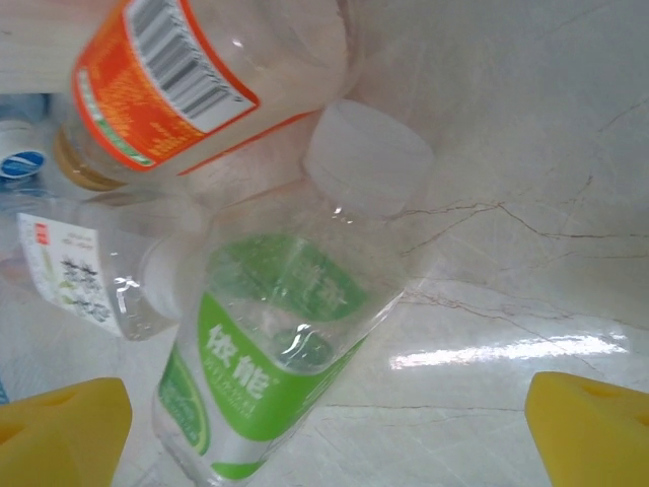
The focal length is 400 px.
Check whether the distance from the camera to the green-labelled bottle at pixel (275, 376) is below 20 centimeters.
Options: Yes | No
Yes
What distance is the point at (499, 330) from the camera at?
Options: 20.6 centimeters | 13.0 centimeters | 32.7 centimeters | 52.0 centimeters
13.0 centimeters
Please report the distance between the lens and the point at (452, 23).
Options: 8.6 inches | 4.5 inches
4.5 inches
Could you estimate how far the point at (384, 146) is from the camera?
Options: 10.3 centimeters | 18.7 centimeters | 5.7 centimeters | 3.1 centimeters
10.3 centimeters
